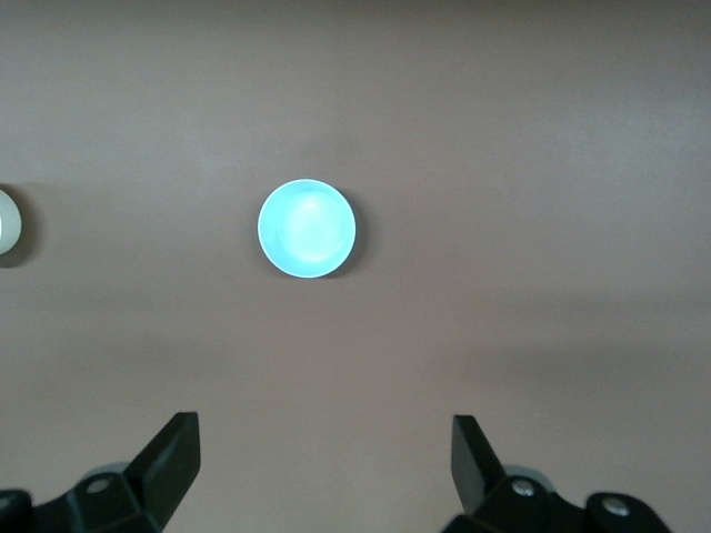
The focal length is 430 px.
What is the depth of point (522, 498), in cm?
10.0
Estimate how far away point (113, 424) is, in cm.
63.4
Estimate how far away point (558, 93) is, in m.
0.517
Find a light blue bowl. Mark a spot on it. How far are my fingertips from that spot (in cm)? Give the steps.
Where the fingertips would meet: pixel (330, 424), depth ≈ 16.4 cm
Light blue bowl: pixel (307, 221), depth ≈ 55.4 cm
Ahead = object depth - fingertip depth = 55.4 - 16.4 = 39.0 cm
Right of the fingertips ≈ -5.5 cm
Down from the fingertips ≈ -12.0 cm
Straight-line distance = √(ahead² + right² + down²) = √(39.0² + (-5.5)² + (-12.0)²) = 41.2 cm
